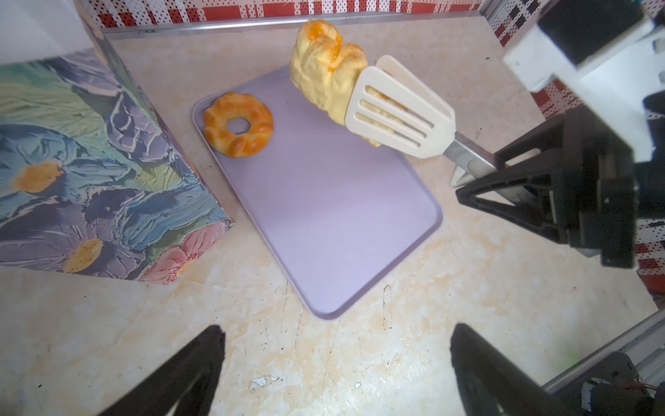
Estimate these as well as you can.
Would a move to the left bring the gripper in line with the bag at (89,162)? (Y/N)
Y
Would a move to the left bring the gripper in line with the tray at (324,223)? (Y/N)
Y
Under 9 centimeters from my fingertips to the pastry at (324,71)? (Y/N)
N
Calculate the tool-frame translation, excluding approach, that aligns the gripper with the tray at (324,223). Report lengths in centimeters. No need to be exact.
2 centimeters to the left and 10 centimeters down
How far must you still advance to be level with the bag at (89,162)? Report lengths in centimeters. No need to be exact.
Around 7 centimeters
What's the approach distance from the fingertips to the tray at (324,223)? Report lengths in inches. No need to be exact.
Around 10 inches
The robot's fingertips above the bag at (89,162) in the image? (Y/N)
N
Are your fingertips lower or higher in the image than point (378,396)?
Higher
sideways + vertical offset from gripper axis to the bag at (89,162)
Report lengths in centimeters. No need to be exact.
14 centimeters to the left and 5 centimeters up
